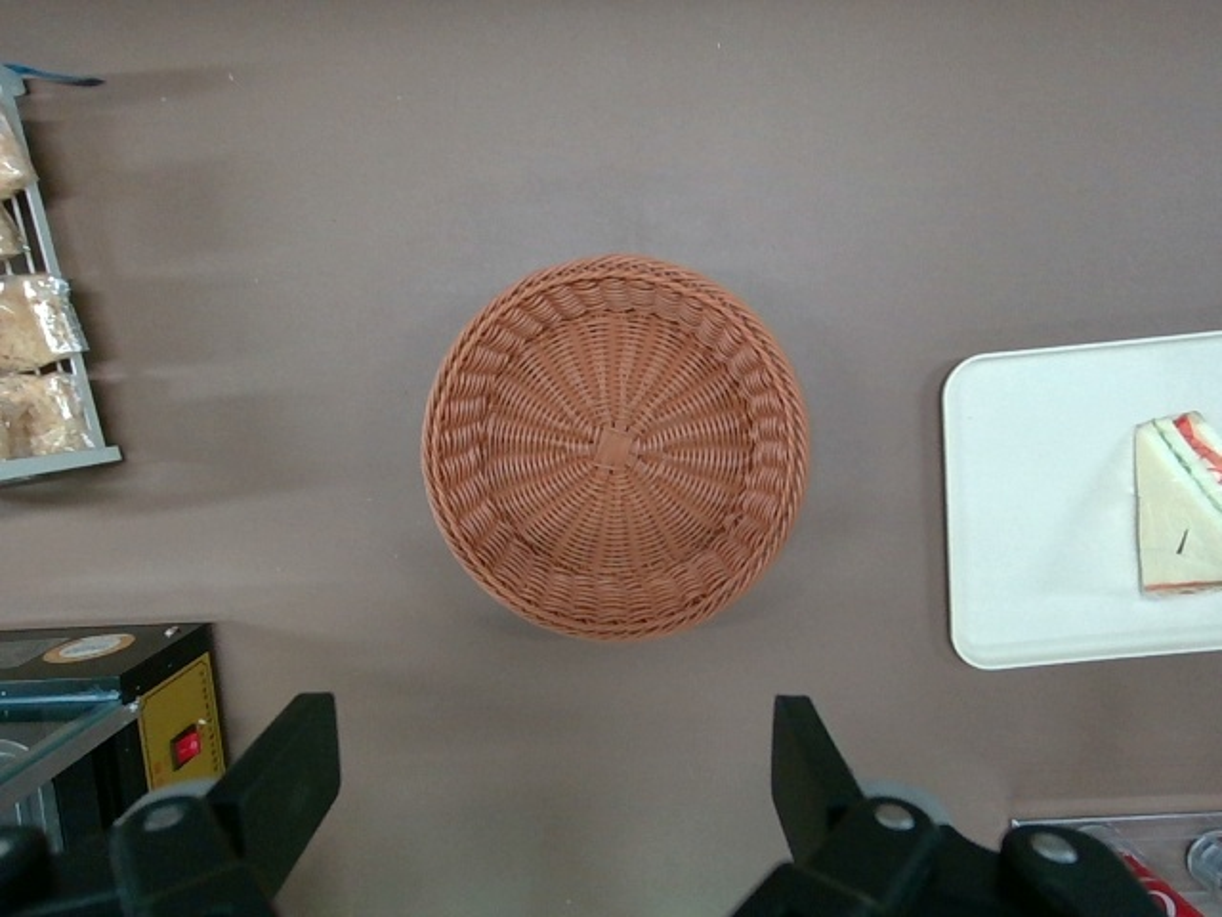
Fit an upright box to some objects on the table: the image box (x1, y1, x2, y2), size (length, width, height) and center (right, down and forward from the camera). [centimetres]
- round wicker basket: [422, 256, 808, 640]; [28.5, 28.1, 5.9]; [0.3, -0.5, 58.8] cm

